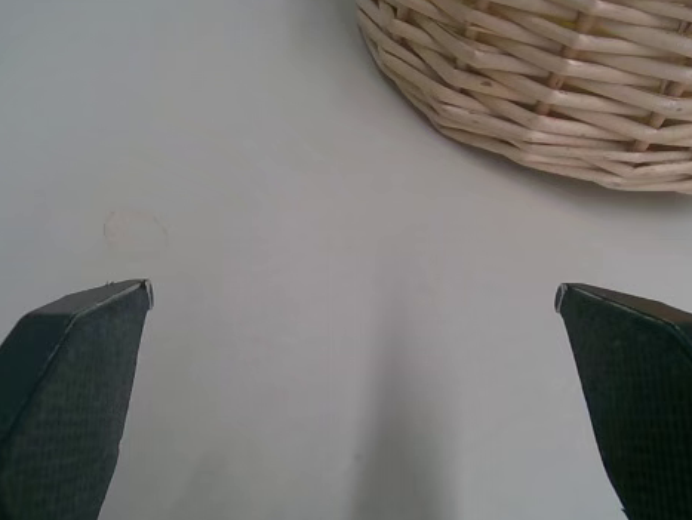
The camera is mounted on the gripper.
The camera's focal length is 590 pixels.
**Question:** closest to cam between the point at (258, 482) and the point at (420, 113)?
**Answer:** The point at (258, 482)

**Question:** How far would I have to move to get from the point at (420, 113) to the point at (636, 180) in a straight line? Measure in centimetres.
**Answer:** 8.5 cm

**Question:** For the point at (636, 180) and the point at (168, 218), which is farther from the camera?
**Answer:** The point at (636, 180)

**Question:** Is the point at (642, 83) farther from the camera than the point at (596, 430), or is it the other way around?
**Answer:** The point at (642, 83)

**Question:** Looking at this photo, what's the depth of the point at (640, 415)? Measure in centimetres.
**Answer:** 7.8 cm

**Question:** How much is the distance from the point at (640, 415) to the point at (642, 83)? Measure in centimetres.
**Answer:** 14.2 cm

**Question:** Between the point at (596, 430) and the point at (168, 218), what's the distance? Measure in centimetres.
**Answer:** 13.1 cm

